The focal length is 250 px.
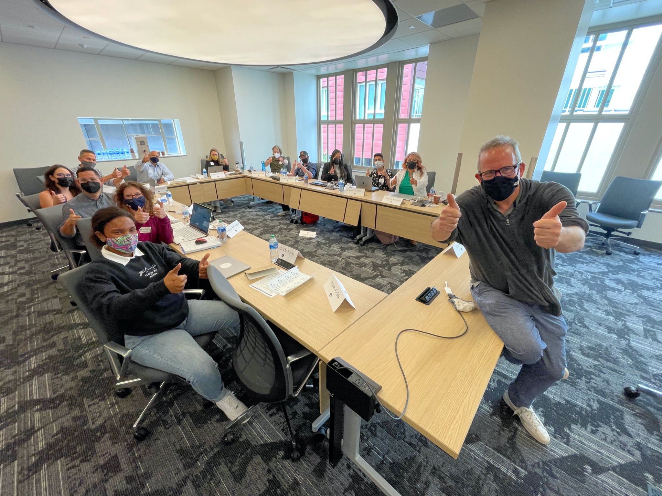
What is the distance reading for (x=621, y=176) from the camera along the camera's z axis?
3736 millimetres

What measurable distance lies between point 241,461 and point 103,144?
23.4 feet

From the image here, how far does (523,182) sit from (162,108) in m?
7.58

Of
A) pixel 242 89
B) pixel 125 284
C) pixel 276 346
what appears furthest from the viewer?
pixel 242 89

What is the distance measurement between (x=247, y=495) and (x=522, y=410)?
1.63 metres

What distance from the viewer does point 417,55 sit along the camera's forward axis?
5334 mm

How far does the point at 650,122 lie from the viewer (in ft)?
11.8

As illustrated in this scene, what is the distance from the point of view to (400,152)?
21.2ft

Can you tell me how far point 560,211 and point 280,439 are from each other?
6.25 feet

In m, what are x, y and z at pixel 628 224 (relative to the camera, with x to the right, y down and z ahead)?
(4.09, -0.32, 3.43)

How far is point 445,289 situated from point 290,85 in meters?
7.63

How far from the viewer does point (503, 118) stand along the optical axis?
3258mm

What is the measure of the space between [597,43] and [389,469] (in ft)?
20.8

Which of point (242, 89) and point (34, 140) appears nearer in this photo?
point (34, 140)

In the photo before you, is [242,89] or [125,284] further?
[242,89]

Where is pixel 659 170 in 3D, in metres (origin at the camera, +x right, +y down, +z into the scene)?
(4.82, -1.14, 3.67)

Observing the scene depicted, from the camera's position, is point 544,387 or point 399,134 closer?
point 544,387

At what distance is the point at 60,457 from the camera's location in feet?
4.54

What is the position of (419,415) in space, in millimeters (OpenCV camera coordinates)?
(312, 593, 885)

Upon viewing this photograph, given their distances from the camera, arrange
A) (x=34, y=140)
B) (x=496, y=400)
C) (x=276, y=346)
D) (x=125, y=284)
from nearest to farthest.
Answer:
1. (x=276, y=346)
2. (x=125, y=284)
3. (x=496, y=400)
4. (x=34, y=140)

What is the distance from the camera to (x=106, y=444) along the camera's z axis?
145cm

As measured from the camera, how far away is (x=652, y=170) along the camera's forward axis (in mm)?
3708

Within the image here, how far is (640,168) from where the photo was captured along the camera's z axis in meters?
3.77
